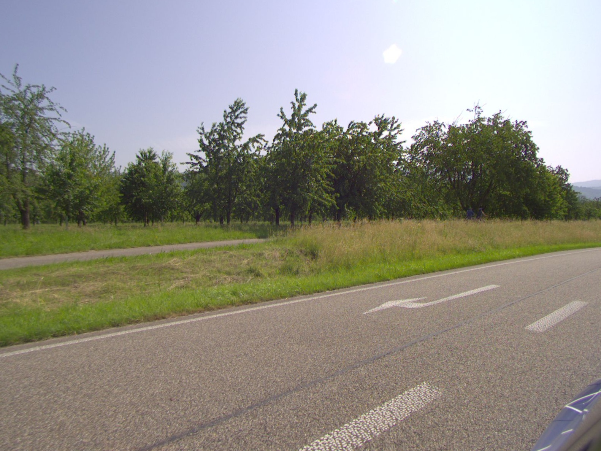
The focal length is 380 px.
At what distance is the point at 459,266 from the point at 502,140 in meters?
25.6

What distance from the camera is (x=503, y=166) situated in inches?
1502

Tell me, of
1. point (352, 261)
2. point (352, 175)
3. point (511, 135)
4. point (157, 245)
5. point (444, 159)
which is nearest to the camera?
point (352, 261)

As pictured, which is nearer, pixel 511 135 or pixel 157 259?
pixel 157 259

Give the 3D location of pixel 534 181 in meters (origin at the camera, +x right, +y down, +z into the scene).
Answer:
(20.46, -3.71, 34.68)

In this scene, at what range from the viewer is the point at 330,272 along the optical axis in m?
10.9

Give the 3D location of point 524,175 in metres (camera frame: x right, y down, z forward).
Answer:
(19.88, -4.34, 35.11)

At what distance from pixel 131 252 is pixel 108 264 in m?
3.00

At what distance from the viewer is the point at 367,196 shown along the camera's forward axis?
26.0 metres

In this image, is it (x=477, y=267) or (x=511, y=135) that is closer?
(x=477, y=267)

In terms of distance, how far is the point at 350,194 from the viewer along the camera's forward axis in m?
26.5

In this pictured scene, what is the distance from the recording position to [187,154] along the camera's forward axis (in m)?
27.9

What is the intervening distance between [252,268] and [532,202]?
144 ft

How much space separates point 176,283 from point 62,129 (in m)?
22.2

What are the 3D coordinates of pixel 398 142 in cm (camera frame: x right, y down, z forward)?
(859, -706, 3374)

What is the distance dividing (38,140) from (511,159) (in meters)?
38.5

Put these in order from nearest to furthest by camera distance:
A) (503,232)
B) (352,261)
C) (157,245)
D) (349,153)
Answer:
(352,261) → (157,245) → (503,232) → (349,153)

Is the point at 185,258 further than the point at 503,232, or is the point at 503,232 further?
the point at 503,232

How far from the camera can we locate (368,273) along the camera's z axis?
10.6m

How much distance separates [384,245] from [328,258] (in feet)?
11.7

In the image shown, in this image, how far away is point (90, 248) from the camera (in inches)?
518

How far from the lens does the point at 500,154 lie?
37.7 meters

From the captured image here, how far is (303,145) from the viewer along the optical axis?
22.0m
